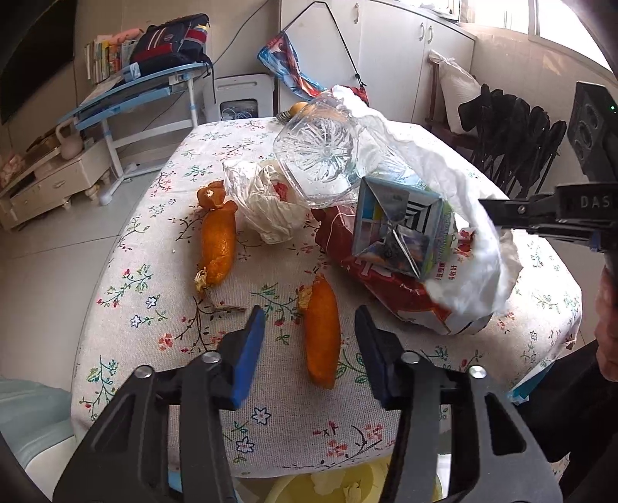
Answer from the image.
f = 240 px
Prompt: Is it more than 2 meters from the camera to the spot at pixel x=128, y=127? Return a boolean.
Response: False

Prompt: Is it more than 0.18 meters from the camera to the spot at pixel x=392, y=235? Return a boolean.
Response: False

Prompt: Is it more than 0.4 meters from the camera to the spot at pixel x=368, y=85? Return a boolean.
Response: True

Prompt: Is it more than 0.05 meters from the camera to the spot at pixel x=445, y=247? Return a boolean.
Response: True

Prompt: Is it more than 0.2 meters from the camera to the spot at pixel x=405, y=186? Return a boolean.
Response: False

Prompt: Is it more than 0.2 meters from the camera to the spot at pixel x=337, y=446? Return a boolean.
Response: False

